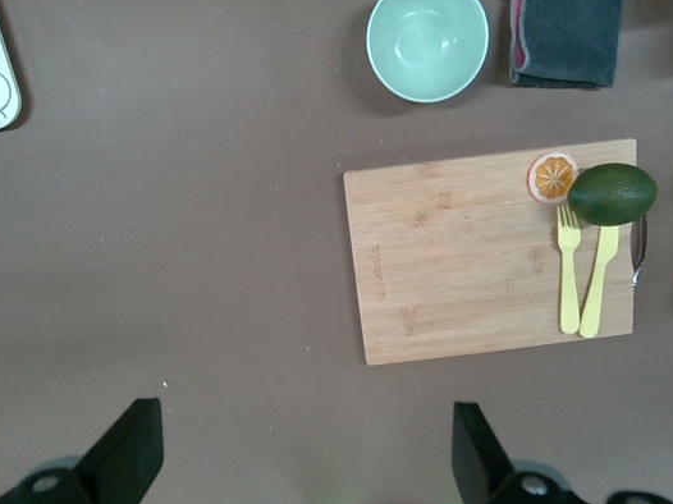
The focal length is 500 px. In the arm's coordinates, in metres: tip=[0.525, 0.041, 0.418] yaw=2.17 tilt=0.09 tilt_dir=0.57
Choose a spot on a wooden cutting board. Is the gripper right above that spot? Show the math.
Wooden cutting board: pixel (457, 256)
Spot straight below the gripper: (332, 209)
Offset right in the picture ≈ 0.145 m
Offset up in the picture ≈ -0.055 m
Picture right, in the arm's axes = (cos(yaw), sin(yaw)) = (cos(2.17), sin(2.17)) = (-0.564, 0.826)
Picture up, in the arm's axes = (-sin(yaw), cos(yaw)) = (-0.826, -0.564)
Move = offset right · picture right + offset up · picture up = 0.145 · (-0.564, 0.826) + (-0.055) · (-0.826, -0.564) = (-0.036, 0.151) m
Target = tip + move = (0.525, 0.041) + (-0.036, 0.151) = (0.489, 0.192) m
Distance to move = √((-0.036)² + 0.151²) = 0.155 m
Lined up (within 0.02 m)? 0.155 ≥ 0.02, so no
